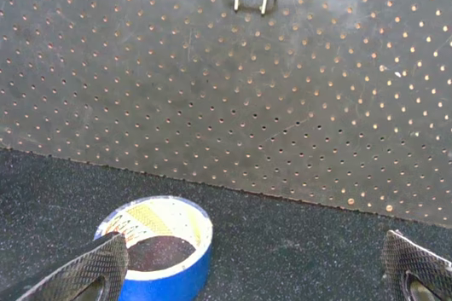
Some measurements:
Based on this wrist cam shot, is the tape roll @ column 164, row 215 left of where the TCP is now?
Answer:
yes
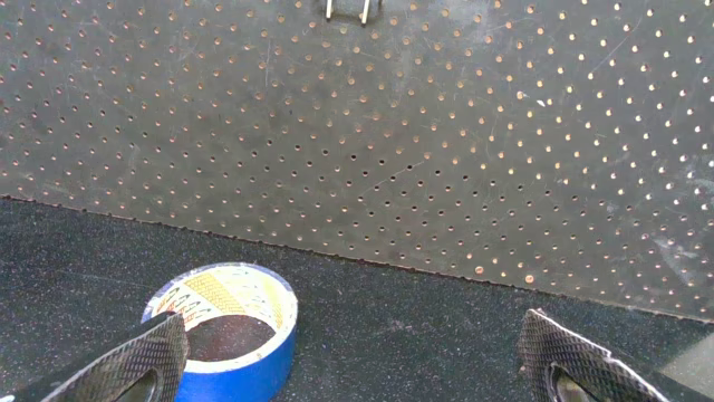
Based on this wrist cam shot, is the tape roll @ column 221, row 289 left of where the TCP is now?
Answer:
yes
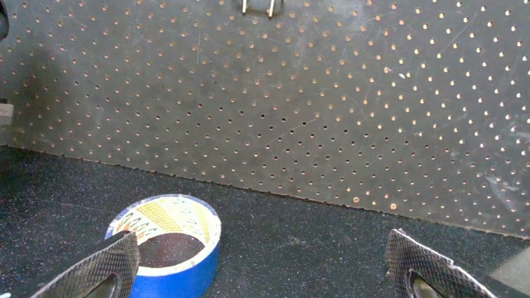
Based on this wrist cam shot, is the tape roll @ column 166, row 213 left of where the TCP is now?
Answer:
yes
